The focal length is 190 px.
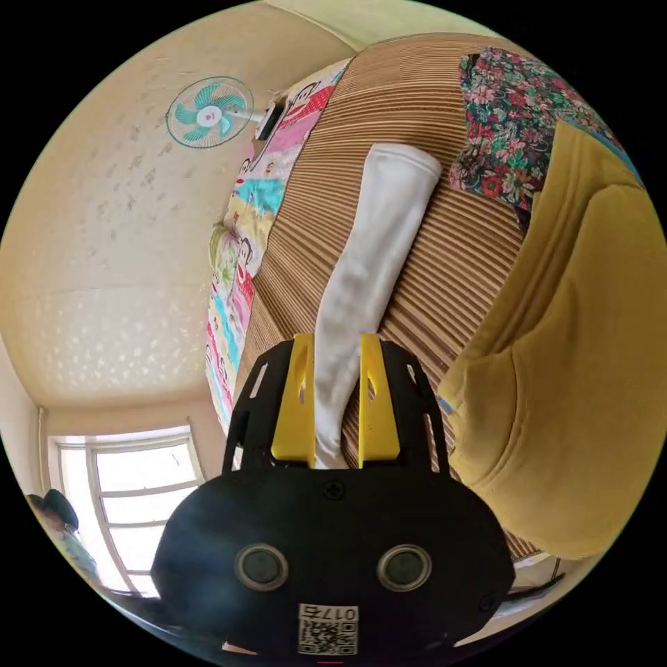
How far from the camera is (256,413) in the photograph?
71 millimetres

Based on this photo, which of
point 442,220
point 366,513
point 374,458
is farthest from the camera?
point 442,220

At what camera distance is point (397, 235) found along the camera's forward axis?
8.03 inches

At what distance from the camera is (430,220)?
18.2 cm

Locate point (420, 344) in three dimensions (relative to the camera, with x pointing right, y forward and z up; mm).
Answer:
(95, 203, -3)

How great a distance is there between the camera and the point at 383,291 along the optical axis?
0.22 metres

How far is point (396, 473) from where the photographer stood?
0.05 m

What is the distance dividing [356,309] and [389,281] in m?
0.05

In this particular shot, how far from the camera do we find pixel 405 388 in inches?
3.17

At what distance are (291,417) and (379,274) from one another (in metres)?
0.20

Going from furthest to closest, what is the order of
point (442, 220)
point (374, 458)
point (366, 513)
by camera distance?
point (442, 220), point (374, 458), point (366, 513)

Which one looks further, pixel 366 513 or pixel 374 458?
pixel 374 458

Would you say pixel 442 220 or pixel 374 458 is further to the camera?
pixel 442 220

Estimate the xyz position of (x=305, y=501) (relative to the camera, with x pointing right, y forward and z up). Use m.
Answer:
(-0.008, 0.042, -0.043)

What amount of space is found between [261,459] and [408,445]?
2.01 inches

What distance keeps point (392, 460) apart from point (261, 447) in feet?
0.15

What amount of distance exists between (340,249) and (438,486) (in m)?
0.31

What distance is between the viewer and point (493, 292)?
14.2 cm

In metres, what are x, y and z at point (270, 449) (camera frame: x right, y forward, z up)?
(-0.023, 0.061, -0.038)

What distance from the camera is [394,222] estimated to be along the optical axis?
0.661 ft

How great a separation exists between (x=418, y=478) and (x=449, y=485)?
10 mm

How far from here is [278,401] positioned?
7.7 cm
